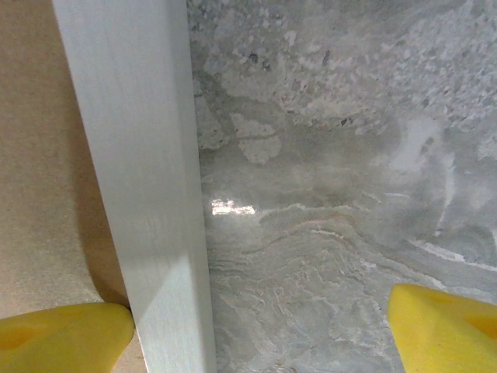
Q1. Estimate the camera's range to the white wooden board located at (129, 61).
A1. ~5.3 centimetres

